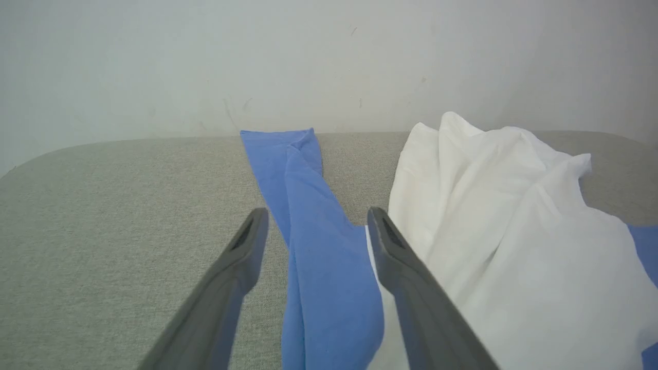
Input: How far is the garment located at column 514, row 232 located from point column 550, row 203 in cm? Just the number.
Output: 6.2
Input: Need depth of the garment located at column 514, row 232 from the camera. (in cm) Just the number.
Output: 20.4
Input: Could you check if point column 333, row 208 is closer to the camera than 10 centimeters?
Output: No
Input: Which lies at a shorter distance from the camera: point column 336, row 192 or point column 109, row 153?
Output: point column 336, row 192
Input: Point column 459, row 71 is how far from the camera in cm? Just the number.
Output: 51.6
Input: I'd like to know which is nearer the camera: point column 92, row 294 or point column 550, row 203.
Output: point column 92, row 294
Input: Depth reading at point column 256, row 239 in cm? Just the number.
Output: 8.5
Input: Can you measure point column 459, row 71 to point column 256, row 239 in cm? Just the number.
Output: 57.4
